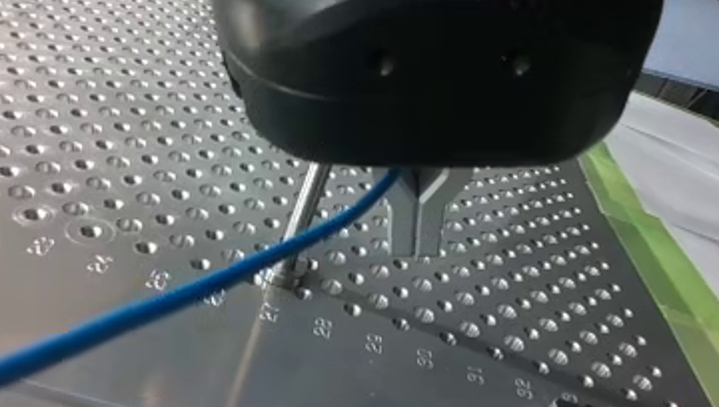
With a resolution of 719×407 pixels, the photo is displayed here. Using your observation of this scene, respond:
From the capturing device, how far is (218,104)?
0.343 metres

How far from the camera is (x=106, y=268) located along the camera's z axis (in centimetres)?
20.9

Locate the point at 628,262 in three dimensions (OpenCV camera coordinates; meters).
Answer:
(0.156, 0.034, 0.350)

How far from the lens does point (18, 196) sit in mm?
227

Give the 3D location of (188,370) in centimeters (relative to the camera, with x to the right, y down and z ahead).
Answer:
(-5.2, 5.1, 18.5)

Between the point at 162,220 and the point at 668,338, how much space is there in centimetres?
24.2

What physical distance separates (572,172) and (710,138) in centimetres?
41.7

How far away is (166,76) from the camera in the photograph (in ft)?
1.147

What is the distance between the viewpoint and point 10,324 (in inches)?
7.02

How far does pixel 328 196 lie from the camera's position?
0.982 feet

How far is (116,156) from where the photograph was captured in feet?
0.877

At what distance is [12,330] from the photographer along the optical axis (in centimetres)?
17.7

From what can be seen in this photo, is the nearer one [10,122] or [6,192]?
[6,192]

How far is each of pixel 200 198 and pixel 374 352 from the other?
0.334 ft

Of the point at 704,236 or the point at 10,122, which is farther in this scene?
the point at 704,236

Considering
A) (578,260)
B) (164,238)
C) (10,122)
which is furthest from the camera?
(578,260)

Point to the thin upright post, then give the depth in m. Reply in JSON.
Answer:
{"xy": [304, 206], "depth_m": 0.220}

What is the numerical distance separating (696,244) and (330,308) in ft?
0.988
